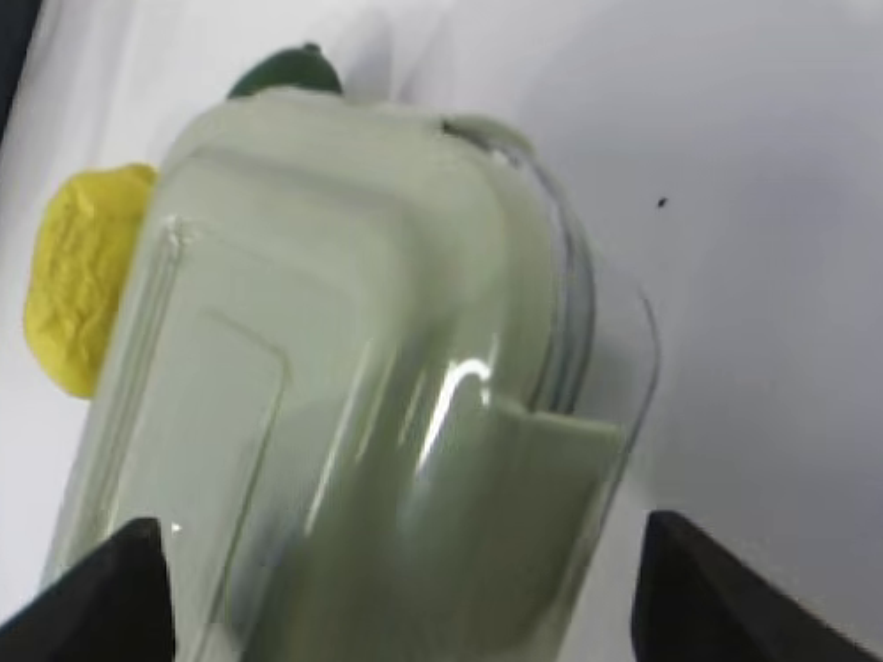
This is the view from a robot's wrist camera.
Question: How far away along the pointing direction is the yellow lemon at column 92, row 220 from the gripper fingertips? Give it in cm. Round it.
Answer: 13 centimetres from the fingertips.

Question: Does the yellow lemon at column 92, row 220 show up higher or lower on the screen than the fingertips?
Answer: In the photo, the yellow lemon at column 92, row 220 appears higher than the fingertips.

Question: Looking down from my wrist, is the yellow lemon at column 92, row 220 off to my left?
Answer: yes

